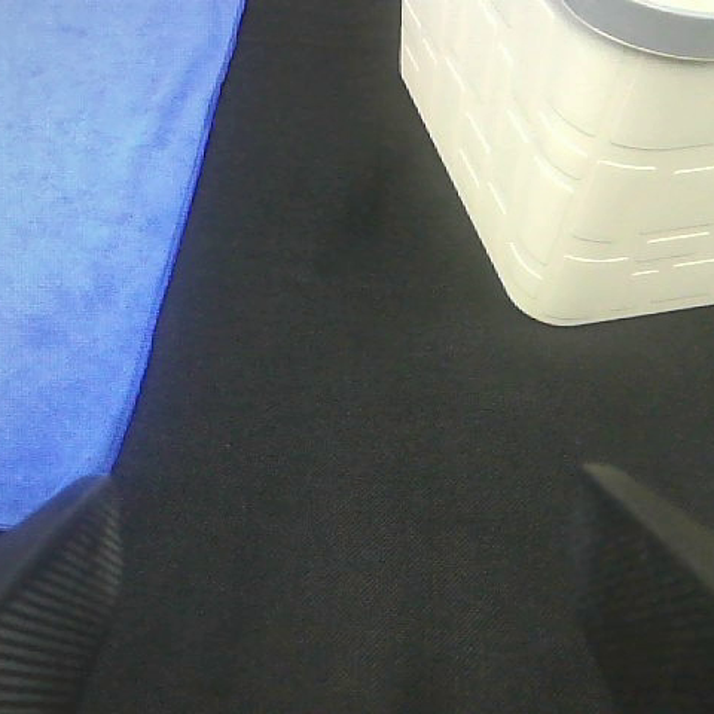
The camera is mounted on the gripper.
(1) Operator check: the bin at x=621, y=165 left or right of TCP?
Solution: right
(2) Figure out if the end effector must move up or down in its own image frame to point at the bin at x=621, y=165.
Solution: up
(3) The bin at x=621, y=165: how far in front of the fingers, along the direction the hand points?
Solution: 246 mm
